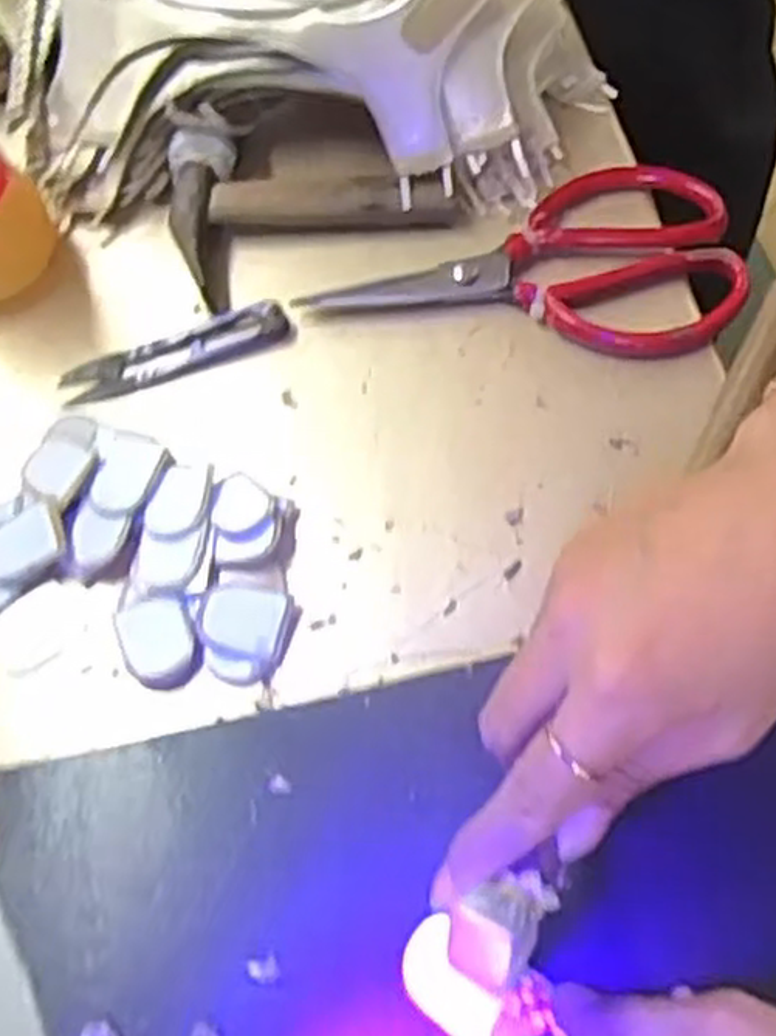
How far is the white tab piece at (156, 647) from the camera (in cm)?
39.9
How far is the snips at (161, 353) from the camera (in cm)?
46.6
